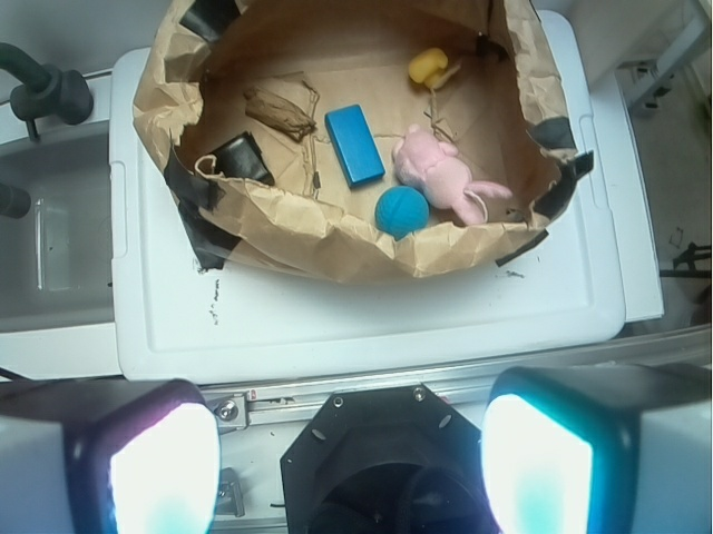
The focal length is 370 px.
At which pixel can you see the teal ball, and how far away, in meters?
(400, 210), 0.279 meters

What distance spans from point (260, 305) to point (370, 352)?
9.9cm

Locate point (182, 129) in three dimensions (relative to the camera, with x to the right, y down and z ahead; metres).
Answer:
(-0.088, -0.080, 0.202)

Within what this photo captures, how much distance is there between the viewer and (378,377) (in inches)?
11.78

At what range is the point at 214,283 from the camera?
1.005ft

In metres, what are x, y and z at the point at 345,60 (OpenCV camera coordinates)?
(0.006, -0.184, 0.312)

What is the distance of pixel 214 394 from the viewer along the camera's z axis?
300mm

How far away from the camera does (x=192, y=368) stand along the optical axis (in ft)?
0.98

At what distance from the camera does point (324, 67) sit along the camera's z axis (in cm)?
31.3

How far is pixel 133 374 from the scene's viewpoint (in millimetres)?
296

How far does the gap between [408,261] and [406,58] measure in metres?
0.21

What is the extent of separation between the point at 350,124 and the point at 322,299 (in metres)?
0.15

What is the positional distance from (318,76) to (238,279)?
0.617 feet

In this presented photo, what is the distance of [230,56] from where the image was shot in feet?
0.99

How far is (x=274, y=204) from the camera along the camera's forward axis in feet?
0.65
